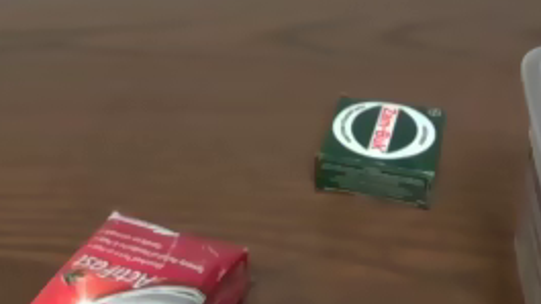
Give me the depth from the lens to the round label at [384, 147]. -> 36.2 cm
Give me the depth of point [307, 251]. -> 34.0 cm
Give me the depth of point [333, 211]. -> 36.4 cm
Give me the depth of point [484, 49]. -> 49.9 cm
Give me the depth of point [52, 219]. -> 36.5 cm
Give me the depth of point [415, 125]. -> 37.7 cm
